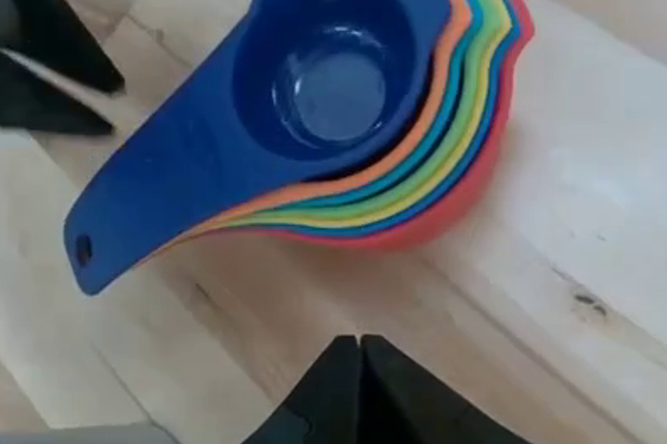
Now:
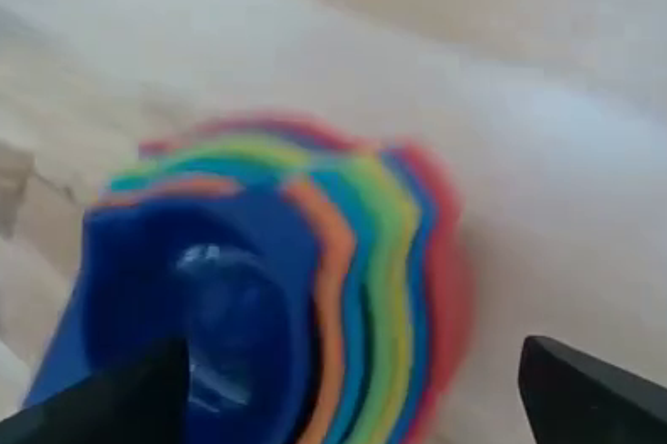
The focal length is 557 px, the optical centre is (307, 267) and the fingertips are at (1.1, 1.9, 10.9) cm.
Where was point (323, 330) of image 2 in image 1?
[436, 69]
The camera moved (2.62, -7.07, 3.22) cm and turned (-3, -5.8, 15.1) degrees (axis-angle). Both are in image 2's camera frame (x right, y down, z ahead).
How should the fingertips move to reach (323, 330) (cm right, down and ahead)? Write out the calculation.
In image 1: (436, 69)
Lens distortion: small
With the camera's turn undone = (436, 69) rotated by (3, 5.8, -15.1) degrees = (437, -5)
Disparity in y = -5 - 330 = -335 px
Pixels from centre = -5 - 267 = -272 px
Depth = (focal length * move down - pixels from centre * move ahead) / disparity = (557 * (-7.07) - (-272) * 3.22) / (-335) = (-3937.99 - (-875.84)) / (-335) = -3062.15 / (-335) = 9.1 cm
Right of the camera = (x - centre x) * depth / focal length = (323 - 307) * 9.1 / 557 = 0.3 cm
Down from the camera = (y - centre y) * depth / focal length = (330 - 267) * 9.1 / 557 = 1.0 cm
Offset = (right, down, depth) - fingertips = (0.3, 1.0, 9.1) - (1.1, 1.9, 10.9) = (-0.8, -0.9, -1.8) cm
If I closed now, would that point be between the fingertips? maybe
